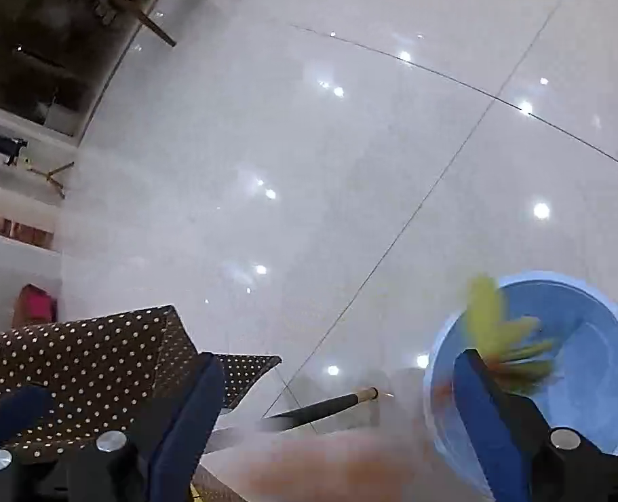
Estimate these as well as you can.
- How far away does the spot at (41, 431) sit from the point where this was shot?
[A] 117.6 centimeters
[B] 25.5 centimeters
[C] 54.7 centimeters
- [B] 25.5 centimeters
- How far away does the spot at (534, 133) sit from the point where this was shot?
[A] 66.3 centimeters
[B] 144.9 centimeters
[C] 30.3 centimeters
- [A] 66.3 centimeters
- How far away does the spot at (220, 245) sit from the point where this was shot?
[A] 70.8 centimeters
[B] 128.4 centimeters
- [B] 128.4 centimeters
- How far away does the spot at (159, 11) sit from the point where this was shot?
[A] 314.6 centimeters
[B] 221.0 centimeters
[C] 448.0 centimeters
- [A] 314.6 centimeters
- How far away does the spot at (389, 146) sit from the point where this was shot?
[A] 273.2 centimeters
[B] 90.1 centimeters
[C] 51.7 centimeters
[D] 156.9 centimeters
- [B] 90.1 centimeters
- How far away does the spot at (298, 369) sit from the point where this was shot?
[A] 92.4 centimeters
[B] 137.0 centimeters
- [A] 92.4 centimeters
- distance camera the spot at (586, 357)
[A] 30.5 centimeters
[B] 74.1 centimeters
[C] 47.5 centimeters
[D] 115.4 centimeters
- [C] 47.5 centimeters
